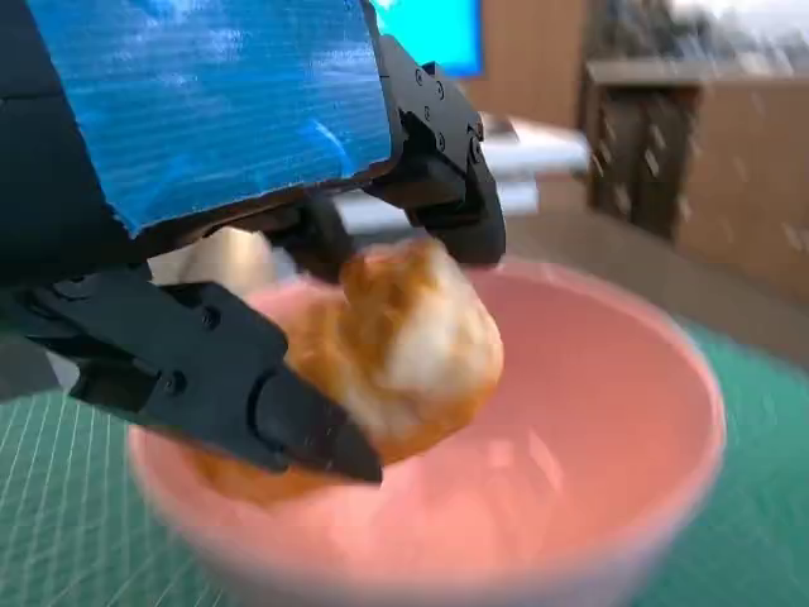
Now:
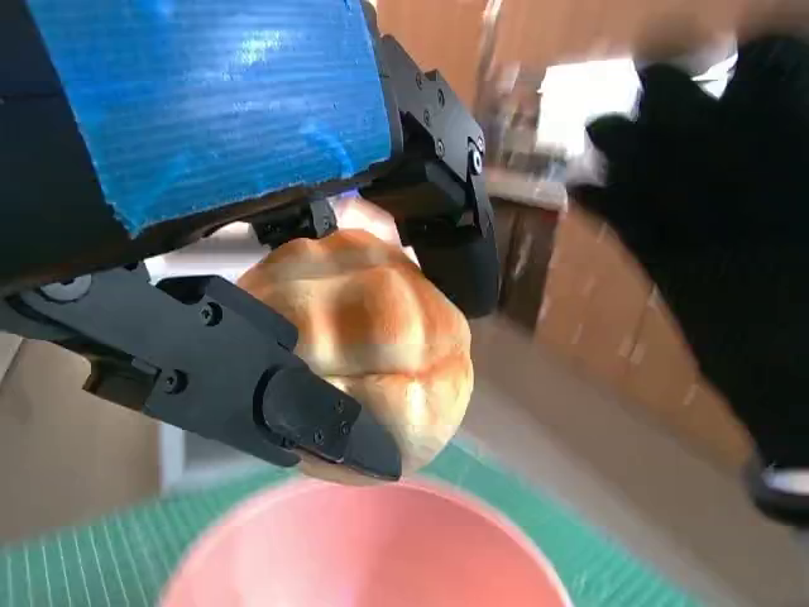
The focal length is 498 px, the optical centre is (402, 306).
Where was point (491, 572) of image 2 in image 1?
[604, 357]
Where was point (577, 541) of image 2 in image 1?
[731, 370]
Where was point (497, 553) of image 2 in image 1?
[611, 333]
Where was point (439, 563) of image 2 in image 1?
[538, 359]
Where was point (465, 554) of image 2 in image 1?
[570, 343]
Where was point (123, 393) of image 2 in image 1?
on the gripper
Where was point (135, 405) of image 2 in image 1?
on the gripper
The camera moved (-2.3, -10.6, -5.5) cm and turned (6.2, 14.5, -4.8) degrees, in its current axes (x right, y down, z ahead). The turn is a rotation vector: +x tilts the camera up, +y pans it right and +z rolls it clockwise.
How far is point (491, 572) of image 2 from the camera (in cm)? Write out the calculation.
Same point in image 1: (604, 357)
Lens distortion: small
With the camera's turn undone = (604, 357) rotated by (-6.2, -14.5, 4.8) degrees = (464, 418)
Parallax in y = 418 - 572 = -154 px
Pixels from centre = 418 - 306 = 112 px
Depth = (focal length × move down - pixels from centre × move ahead) / parallax = (498 × (-10.6) - 112 × (-5.5)) / (-154) = (-5278.8 - (-616)) / (-154) = -4662.8 / (-154) = 30.3 cm
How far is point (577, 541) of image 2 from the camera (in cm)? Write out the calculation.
Same point in image 1: (731, 370)
Lens distortion: small
With the camera's turn undone = (731, 370) rotated by (-6.2, -14.5, 4.8) degrees = (570, 435)
Parallax in y = 435 - 541 = -106 px
Pixels from centre = 435 - 306 = 129 px
Depth = (focal length × move down - pixels from centre × move ahead) / parallax = (498 × (-10.6) - 129 × (-5.5)) / (-106) = (-5278.8 - (-709.5)) / (-106) = -4569.3 / (-106) = 43.1 cm
